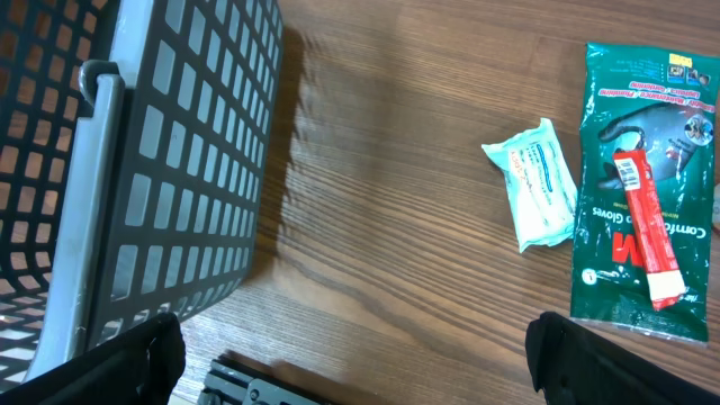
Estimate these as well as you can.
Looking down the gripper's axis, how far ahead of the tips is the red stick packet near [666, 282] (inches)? 8.1 inches from the fingertips.
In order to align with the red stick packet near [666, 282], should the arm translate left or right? Right.
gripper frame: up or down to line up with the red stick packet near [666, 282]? In the gripper's frame, pointing straight at the red stick packet near [666, 282] requires the gripper to move down.
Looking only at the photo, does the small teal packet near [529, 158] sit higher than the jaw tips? Yes.
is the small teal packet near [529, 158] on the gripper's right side Yes
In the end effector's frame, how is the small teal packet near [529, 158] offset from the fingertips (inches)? You'd move 6.6 inches right, 1.8 inches down and 10.7 inches forward.
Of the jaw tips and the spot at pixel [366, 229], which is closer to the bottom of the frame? The jaw tips are nearer the bottom of the frame than the spot at pixel [366, 229].
